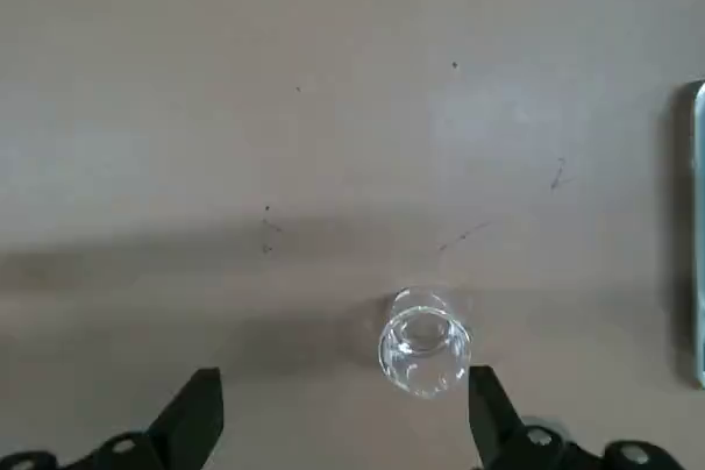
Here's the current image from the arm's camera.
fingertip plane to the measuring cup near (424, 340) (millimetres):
145
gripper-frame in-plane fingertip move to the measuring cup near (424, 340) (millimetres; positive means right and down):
[42, 47]
